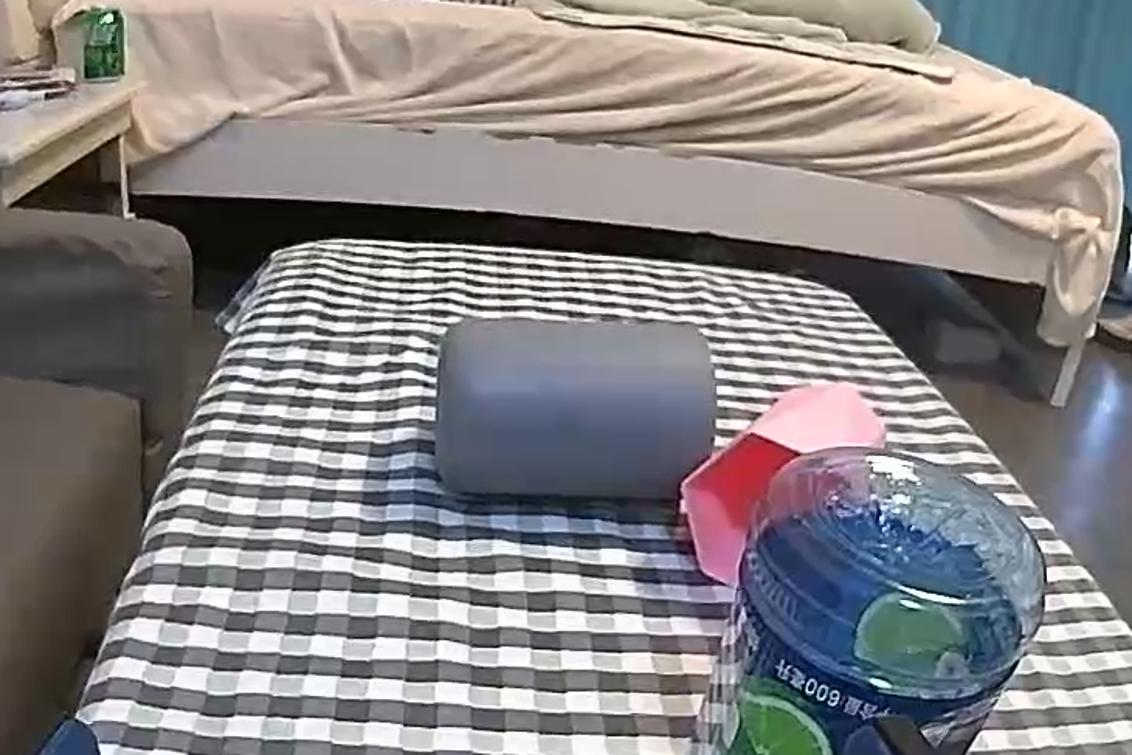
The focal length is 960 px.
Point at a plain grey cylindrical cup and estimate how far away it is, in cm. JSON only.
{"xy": [541, 406], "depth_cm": 35.0}
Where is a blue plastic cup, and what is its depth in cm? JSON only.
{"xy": [886, 588], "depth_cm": 18.1}
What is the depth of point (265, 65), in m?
1.472
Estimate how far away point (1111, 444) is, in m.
1.593
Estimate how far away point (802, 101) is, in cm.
145.9
